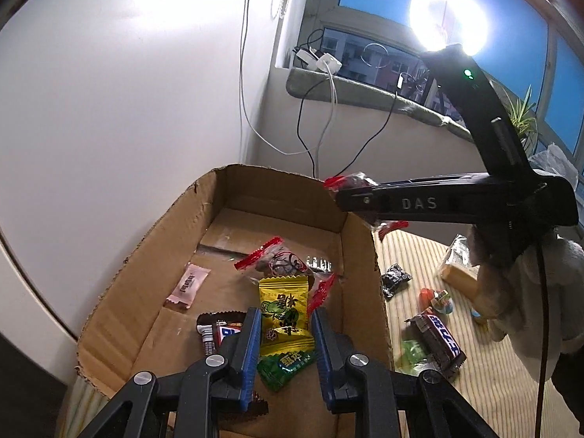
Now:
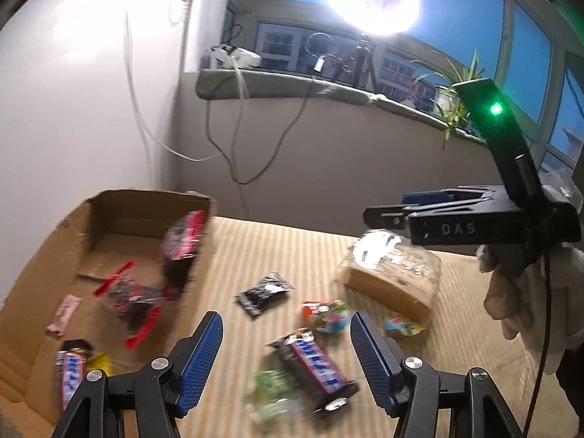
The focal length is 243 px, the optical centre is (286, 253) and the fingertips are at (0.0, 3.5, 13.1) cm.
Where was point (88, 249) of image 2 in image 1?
[209, 221]
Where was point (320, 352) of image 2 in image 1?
[444, 326]
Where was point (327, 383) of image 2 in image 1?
[452, 350]
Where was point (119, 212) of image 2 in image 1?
[245, 189]
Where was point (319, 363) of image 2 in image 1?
[446, 334]
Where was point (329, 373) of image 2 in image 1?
[451, 342]
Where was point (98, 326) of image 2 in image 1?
[241, 299]
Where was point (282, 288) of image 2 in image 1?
[405, 277]
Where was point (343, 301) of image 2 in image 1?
[446, 291]
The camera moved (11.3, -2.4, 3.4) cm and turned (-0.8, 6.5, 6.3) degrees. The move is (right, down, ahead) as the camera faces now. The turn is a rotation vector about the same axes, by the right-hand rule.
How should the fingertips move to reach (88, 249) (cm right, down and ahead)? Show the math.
Match in image 1: (209, 221)
Lens distortion: too large to triangulate
Estimated depth ≈ 21.6 cm
Right of the camera ≈ -23.2 cm
Down from the camera ≈ -0.4 cm
From the fingertips = (right, down, depth) - fingertips = (-23.2, -0.4, 21.6) - (0.0, 3.5, 13.1) = (-23.2, -3.9, 8.5) cm
Between the fingers? no
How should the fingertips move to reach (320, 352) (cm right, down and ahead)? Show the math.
Match in image 1: (444, 326)
Lens distortion: too large to triangulate
Estimated depth ≈ 17.9 cm
Right of the camera ≈ 2.7 cm
Down from the camera ≈ 7.8 cm
From the fingertips = (right, down, depth) - fingertips = (2.7, 7.8, 17.9) - (0.0, 3.5, 13.1) = (2.7, 4.3, 4.8) cm
Between the fingers? no
